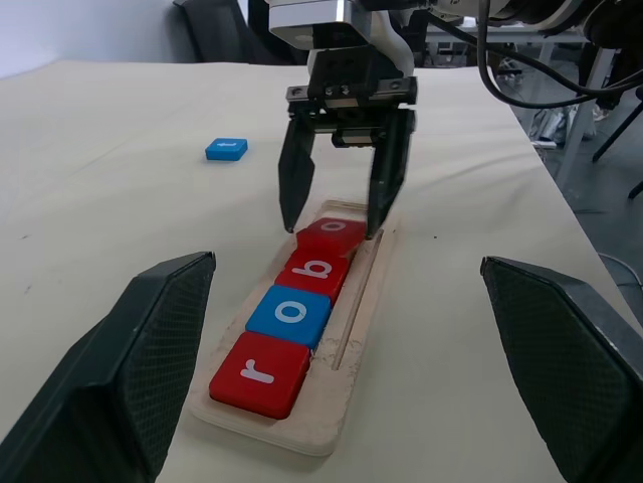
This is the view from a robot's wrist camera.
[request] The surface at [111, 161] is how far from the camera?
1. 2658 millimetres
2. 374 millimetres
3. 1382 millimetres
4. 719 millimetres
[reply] 2. 374 millimetres
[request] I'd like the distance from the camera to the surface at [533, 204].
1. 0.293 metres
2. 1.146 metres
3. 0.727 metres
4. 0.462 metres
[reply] 1. 0.293 metres
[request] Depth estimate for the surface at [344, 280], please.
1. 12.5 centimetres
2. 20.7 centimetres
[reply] 2. 20.7 centimetres
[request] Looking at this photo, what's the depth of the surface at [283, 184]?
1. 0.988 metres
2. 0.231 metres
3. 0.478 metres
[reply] 2. 0.231 metres
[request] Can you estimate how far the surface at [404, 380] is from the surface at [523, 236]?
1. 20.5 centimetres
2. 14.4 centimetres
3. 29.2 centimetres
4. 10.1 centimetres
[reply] 2. 14.4 centimetres
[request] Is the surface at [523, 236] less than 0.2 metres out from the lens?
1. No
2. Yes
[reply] 1. No
